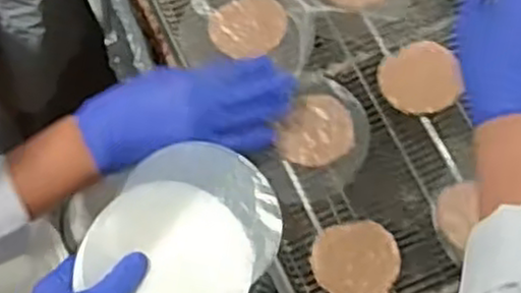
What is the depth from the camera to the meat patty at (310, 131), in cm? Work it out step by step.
Edges: (278, 131), (354, 131)
Actual size across the line of sight ≈ 6.7 cm
Apparent size = 354 − 278 = 76 px
Focal length ≈ 740 px
Depth = focal length × actual size / apparent size = 740 × 6.7 / 76 = 65.2 cm
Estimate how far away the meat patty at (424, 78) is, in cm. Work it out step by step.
Edges: (377, 78), (461, 78)
Actual size across the line of sight ≈ 7.5 cm
Apparent size = 461 − 377 = 84 px
Depth = focal length × actual size / apparent size = 740 × 7.5 / 84 = 66.1 cm
